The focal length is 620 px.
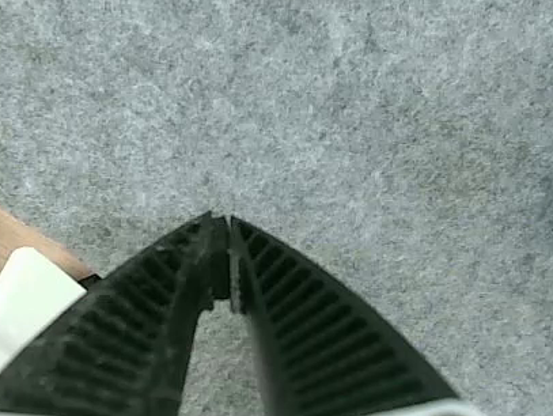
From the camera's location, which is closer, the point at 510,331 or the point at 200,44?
the point at 200,44

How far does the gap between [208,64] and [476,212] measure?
4.30 inches

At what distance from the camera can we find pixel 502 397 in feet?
0.86

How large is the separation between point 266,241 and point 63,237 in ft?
0.38

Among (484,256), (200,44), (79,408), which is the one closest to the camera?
(79,408)

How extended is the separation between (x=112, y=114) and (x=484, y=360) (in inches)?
6.79

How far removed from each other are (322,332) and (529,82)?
0.14 m

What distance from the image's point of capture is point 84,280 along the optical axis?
0.22m

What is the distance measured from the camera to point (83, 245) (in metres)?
0.22

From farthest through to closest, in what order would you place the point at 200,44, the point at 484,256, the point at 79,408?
the point at 484,256, the point at 200,44, the point at 79,408

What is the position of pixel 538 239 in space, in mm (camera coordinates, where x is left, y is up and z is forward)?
(-97, -12, 232)

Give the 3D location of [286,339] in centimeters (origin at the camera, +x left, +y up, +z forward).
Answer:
(-0.1, -2.1, 10.0)

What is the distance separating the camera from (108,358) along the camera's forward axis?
9.3 cm

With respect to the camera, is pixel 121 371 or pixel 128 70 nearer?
pixel 121 371

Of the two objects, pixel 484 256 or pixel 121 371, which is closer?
pixel 121 371

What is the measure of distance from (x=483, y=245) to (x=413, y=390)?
0.505 feet

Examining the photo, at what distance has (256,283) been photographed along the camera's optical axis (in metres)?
0.11

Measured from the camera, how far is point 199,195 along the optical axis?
213 mm

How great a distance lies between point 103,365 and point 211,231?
0.150ft

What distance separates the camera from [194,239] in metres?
0.13

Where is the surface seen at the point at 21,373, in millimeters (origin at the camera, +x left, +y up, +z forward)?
(36, -23, 90)

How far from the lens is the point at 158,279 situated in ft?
0.38

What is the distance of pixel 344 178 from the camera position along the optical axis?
0.707ft
